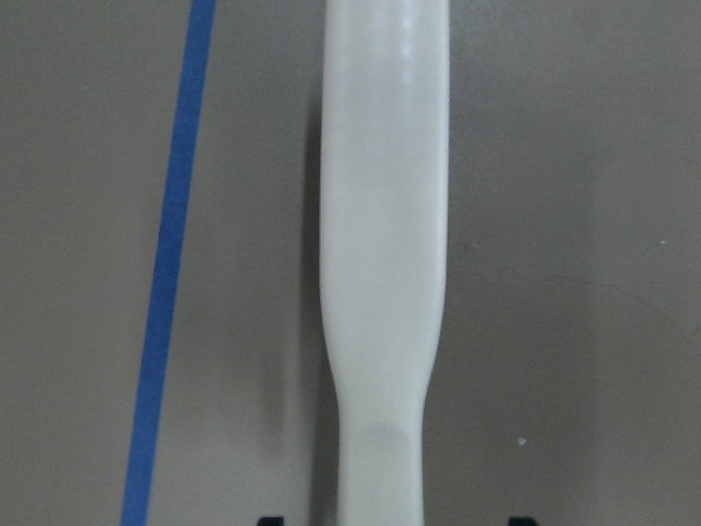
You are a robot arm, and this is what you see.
What distance separates the spot at 60,250 from the camera? about 0.202 m
How far into the scene is the spot at 635,153, counting from the camera? about 0.210 m
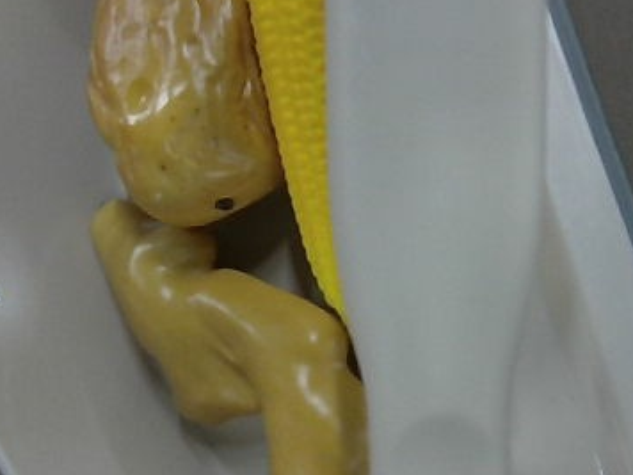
What distance separates the spot at 434,431 from the camera? about 0.116 m
How far into the scene is the spot at 143,333, counting from the camera? about 0.241 m
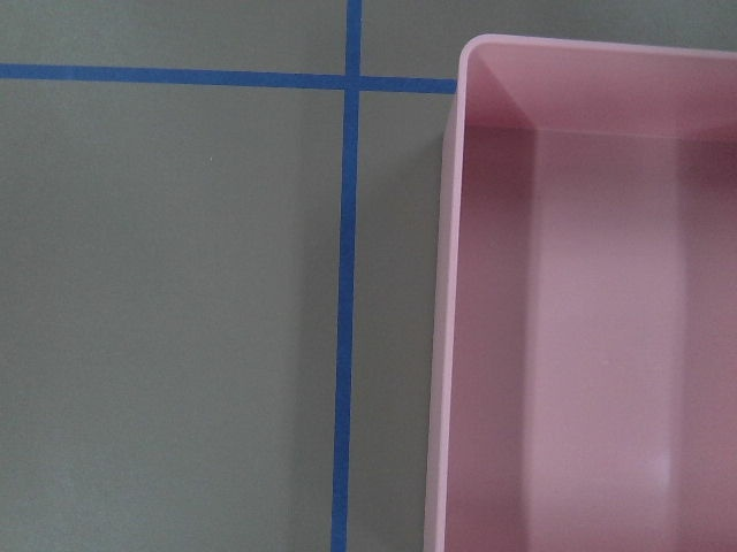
What distance separates the spot at 534,352 from the camera? about 0.354 m
How far into the scene is the spot at 274,31, counting from the camera? about 0.358 m
